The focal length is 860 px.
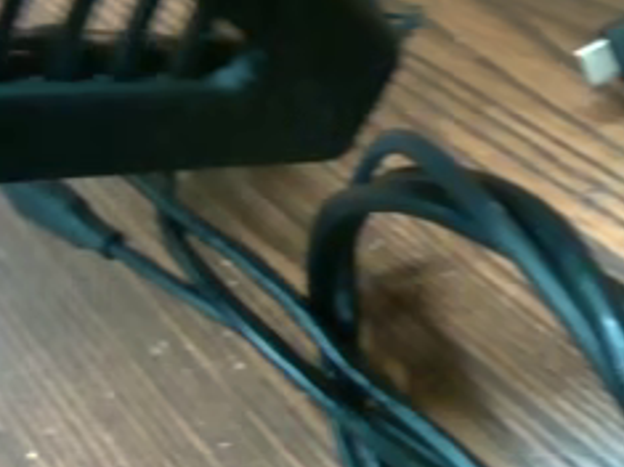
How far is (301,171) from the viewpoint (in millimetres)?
221

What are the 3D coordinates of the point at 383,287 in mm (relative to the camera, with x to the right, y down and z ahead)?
(17, 12, 196)

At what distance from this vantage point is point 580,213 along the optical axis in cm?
18.0

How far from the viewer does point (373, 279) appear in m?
0.20

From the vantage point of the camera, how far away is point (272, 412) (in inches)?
7.78

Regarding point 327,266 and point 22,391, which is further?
point 22,391

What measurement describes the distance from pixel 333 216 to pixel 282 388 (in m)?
0.06

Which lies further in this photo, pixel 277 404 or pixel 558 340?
pixel 277 404

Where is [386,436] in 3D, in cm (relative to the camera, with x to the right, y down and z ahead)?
(1.5, 4.0, 16.7)

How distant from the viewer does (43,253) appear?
0.25 meters

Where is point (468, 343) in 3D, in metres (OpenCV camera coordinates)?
(0.034, 0.023, 0.181)

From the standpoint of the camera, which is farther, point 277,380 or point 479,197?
point 277,380

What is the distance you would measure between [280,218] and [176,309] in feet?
0.11

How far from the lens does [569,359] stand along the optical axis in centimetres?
16.9

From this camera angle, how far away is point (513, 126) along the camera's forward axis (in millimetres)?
197

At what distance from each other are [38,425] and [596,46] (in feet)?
0.54

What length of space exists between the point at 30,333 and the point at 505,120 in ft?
0.45

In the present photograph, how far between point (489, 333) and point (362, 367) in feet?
0.10

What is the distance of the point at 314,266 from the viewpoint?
0.555 ft

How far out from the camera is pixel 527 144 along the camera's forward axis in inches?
7.61

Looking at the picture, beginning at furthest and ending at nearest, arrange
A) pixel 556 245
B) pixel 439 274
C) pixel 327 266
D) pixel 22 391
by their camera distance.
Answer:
pixel 22 391 > pixel 439 274 > pixel 327 266 > pixel 556 245

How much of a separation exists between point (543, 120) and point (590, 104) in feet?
0.04

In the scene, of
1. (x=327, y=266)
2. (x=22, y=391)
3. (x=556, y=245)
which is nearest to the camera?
(x=556, y=245)
